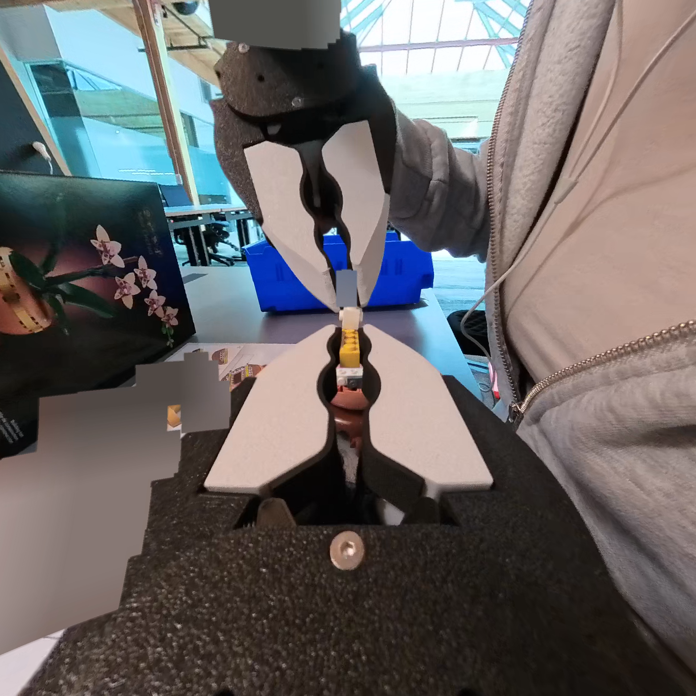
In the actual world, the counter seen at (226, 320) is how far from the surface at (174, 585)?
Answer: 0.465 m
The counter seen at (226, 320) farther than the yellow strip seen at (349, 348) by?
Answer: 0.353 m
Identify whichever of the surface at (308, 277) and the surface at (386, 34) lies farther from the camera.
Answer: the surface at (386, 34)
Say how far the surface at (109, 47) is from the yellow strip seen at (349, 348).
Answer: 6.315 m
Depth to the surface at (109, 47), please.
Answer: 3.867 m
